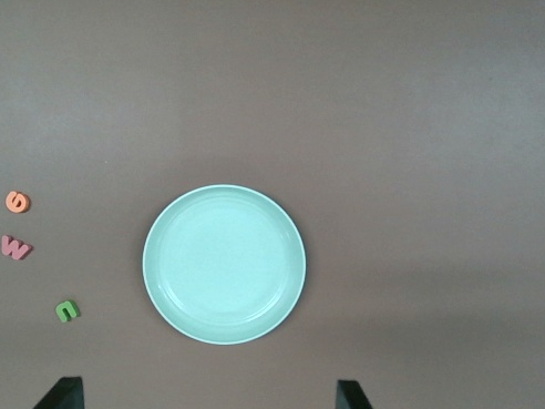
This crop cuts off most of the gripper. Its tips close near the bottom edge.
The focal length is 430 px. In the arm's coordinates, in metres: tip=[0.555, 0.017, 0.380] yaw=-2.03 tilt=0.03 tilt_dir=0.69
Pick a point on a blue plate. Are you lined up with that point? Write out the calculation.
Blue plate: pixel (223, 253)
Where the gripper would land: (238, 249)
Gap right in the picture ≈ -0.021 m
Gap up in the picture ≈ -0.003 m
Picture right, in the arm's axes = (cos(yaw), sin(yaw)) = (cos(-2.03), sin(-2.03)) = (-0.443, -0.896)
Picture up, in the arm's axes = (-sin(yaw), cos(yaw)) = (0.896, -0.443)
Move = gap right × picture right + gap up × picture up = -0.021 × (-0.443, -0.896) + (-0.003) × (0.896, -0.443) = (0.007, 0.020) m
Target = tip + move = (0.555, 0.017) + (0.007, 0.020) = (0.562, 0.037) m
Length of the move = √(0.007² + 0.020²) = 0.021 m
Lined up (within 0.02 m)? 0.021 ≥ 0.02, so no
